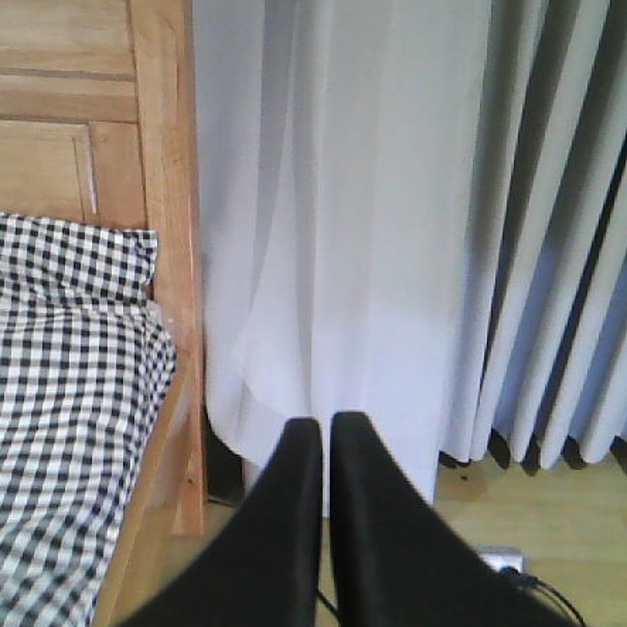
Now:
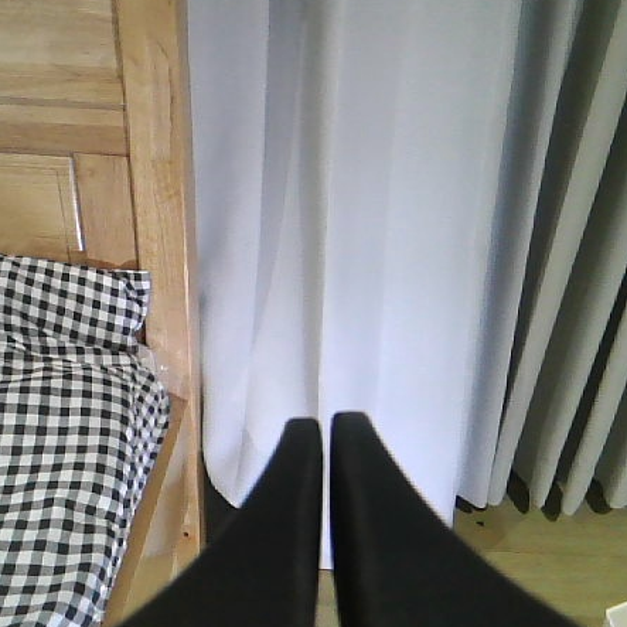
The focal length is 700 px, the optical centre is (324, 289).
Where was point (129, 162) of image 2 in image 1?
[139, 129]
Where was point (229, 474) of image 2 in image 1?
[230, 424]
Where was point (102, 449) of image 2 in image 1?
[119, 381]
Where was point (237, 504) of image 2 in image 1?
[237, 452]
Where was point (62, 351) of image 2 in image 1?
[79, 301]
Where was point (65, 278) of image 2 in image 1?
[81, 236]
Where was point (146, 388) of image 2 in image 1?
[155, 336]
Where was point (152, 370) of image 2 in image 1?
[159, 321]
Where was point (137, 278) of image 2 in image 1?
[146, 237]
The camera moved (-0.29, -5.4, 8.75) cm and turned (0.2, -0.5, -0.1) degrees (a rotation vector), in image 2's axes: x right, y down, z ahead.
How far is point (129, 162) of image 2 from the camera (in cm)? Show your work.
Same point in image 1: (139, 129)
Lens distortion: small
Without the rotation = (139, 129) rotated by (-0.2, 0.5, 0.1) degrees = (146, 132)
Parallax in y = 132 - 162 = -30 px
Pixels from centre = 132 - 289 = -157 px
Depth = (focal length * move down - pixels from centre * move ahead) / parallax = (700 * (-5.4) - (-157) * 8.75) / (-30) = (-3780 - (-1373.75)) / (-30) = -2406.25 / (-30) = 80.2 cm
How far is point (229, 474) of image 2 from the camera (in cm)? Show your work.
Same point in image 1: (230, 424)
Lens distortion: small
Without the rotation = (230, 424) rotated by (-0.2, 0.5, 0.1) degrees = (236, 426)
Parallax in y = 426 - 474 = -48 px
Pixels from centre = 426 - 289 = 137 px
Depth = (focal length * move down - pixels from centre * move ahead) / parallax = (700 * (-5.4) - 137 * 8.75) / (-48) = (-3780 - 1198.75) / (-48) = -4978.75 / (-48) = 103.7 cm
